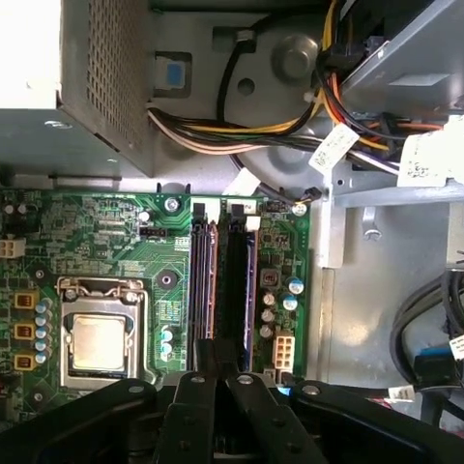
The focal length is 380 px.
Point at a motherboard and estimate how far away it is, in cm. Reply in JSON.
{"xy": [33, 297], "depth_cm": 21.9}
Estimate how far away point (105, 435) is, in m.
0.095
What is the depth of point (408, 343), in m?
0.234
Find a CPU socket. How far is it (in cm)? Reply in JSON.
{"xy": [103, 309], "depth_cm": 21.8}
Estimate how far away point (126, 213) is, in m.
0.220
